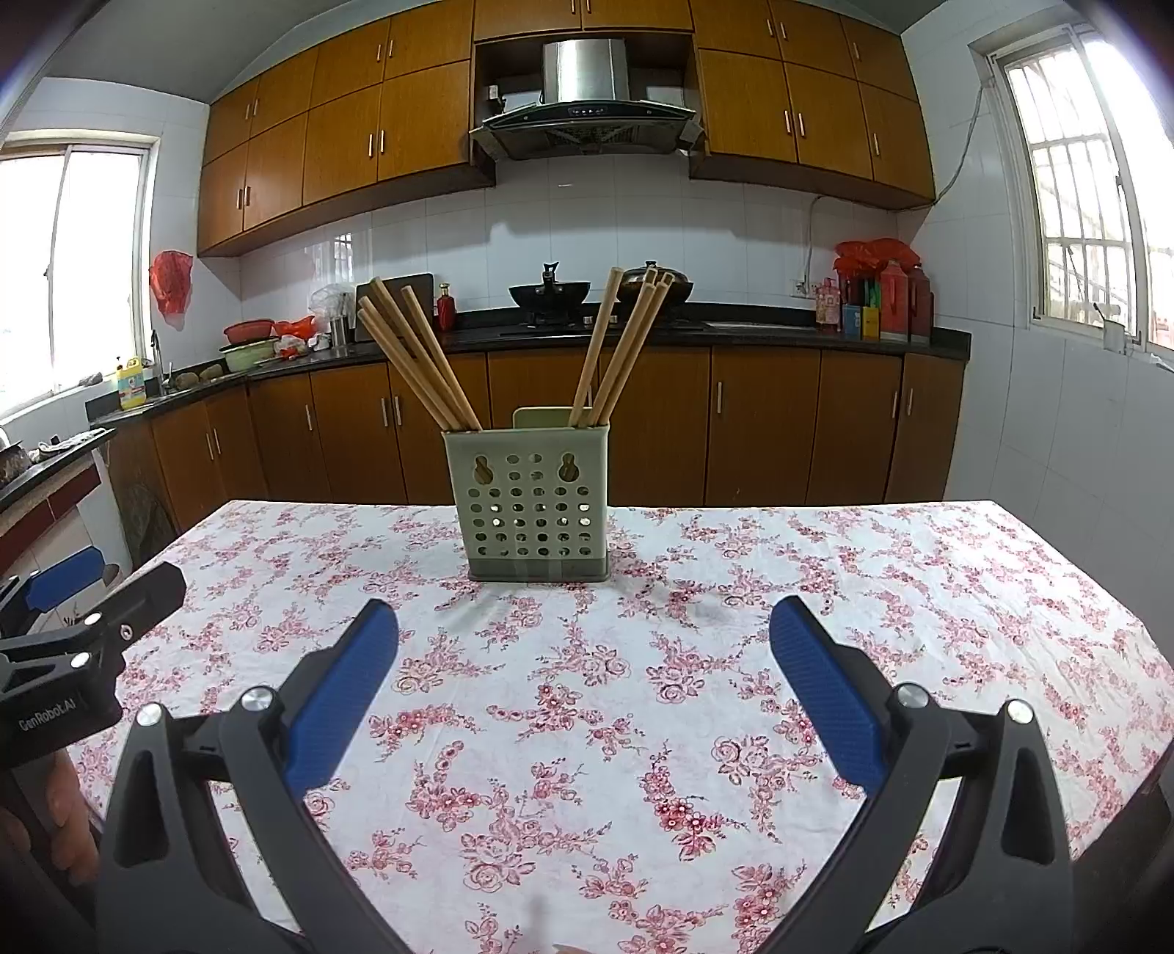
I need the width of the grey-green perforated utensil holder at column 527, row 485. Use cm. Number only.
12.9

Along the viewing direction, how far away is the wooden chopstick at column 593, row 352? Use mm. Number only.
299

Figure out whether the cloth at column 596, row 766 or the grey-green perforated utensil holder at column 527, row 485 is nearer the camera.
cloth

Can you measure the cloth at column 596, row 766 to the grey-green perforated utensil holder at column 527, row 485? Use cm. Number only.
22.3

